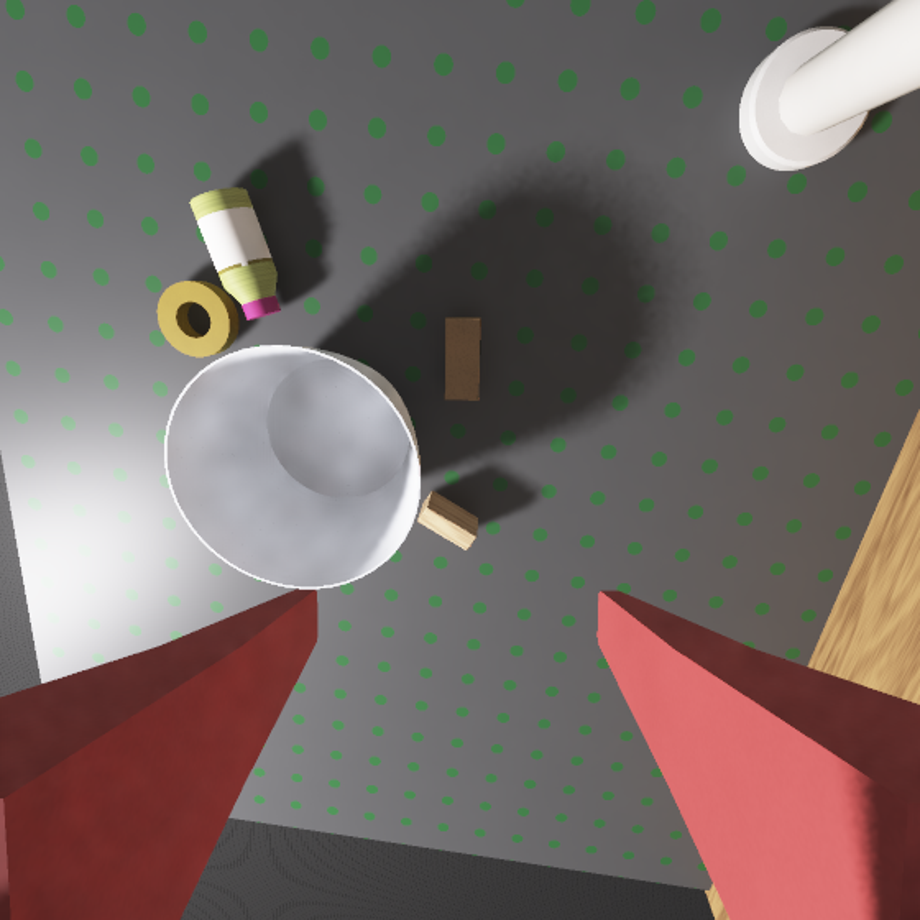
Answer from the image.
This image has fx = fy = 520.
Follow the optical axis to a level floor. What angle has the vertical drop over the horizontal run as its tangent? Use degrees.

Approximately 71°.

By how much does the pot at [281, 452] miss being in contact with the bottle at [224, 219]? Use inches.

Approximately 1.6 inches.

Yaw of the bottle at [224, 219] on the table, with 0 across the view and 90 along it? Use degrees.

Approximately 74°.

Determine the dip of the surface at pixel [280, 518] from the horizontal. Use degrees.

Approximately 77°.

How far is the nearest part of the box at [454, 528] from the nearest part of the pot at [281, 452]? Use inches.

Approximately 1.1 inches.

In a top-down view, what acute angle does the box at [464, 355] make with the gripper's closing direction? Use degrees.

Approximately 89°.

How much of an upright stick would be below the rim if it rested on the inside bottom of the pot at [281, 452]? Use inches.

Approximately 4.9 inches.

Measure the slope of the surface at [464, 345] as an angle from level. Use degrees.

Approximately 0°.

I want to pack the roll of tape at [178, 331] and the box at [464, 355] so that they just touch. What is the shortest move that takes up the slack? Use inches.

Approximately 7.7 inches.

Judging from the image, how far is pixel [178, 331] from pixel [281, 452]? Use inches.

Approximately 5.7 inches.

